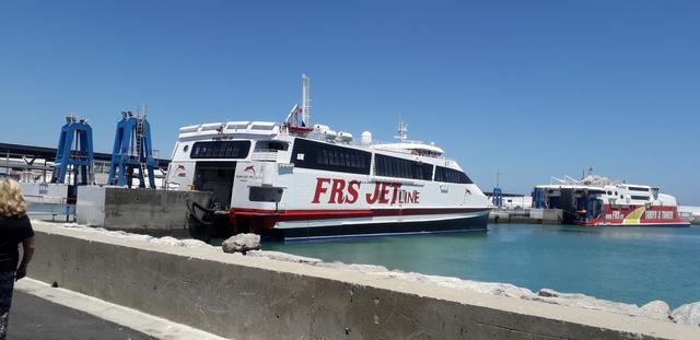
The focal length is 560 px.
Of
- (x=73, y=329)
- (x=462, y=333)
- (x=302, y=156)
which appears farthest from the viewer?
(x=302, y=156)

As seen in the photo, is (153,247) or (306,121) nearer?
(153,247)

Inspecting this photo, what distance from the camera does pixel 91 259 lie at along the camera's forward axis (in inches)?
258

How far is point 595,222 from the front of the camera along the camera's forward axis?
70438 mm

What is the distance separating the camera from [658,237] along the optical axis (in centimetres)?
5344

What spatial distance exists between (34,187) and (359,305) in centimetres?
4592

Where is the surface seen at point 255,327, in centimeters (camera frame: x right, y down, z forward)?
(-81, 135, 475)

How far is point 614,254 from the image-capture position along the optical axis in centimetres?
3309

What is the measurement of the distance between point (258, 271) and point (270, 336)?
543 millimetres

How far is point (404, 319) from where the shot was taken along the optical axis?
387 centimetres

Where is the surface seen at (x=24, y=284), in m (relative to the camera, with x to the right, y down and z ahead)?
(-4.23, 1.49, 7.22)

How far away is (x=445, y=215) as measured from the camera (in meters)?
38.8

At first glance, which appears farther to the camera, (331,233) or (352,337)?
(331,233)

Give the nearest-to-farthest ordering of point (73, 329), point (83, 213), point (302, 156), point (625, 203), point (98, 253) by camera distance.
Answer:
point (73, 329) → point (98, 253) → point (83, 213) → point (302, 156) → point (625, 203)

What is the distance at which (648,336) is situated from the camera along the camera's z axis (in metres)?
2.86

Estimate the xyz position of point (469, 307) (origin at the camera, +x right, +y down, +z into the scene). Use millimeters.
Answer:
(761, 876, 3531)

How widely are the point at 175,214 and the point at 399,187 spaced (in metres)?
14.4

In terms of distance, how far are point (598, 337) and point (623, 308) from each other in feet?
27.2

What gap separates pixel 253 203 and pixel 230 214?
4.01 feet

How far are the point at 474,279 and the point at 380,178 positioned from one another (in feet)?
44.1

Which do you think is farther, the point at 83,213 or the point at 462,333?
the point at 83,213

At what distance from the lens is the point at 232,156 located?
26469 millimetres

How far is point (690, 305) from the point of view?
927 centimetres
